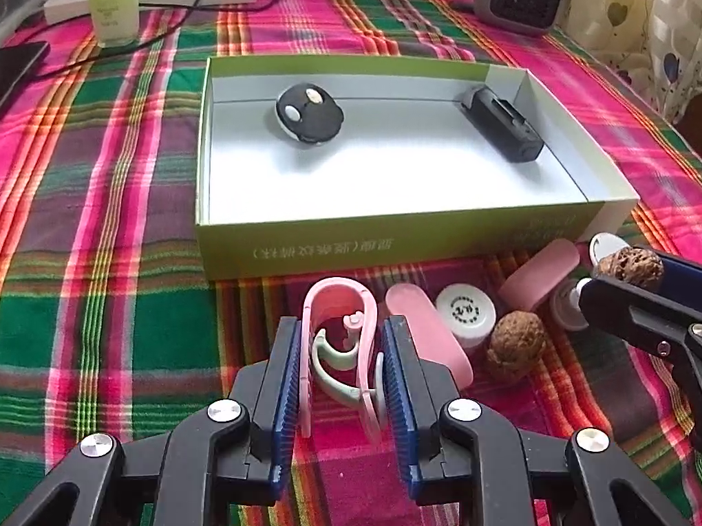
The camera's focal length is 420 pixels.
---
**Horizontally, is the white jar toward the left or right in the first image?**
right

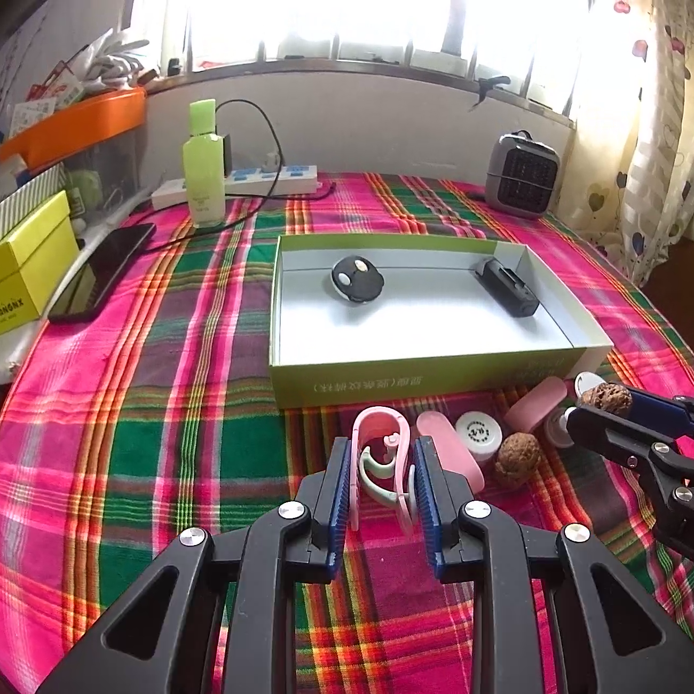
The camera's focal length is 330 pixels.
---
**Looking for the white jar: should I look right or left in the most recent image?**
right

